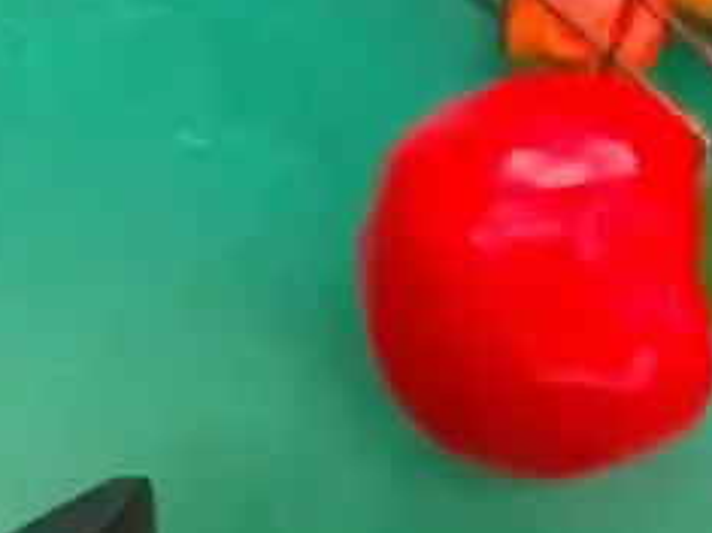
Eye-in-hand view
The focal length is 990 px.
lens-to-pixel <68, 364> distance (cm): 21.2
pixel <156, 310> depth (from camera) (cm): 21.5
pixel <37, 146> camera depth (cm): 22.4
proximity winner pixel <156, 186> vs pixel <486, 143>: pixel <486, 143>
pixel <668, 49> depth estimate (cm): 22.3
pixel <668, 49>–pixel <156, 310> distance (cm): 12.7
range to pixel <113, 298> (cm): 21.5
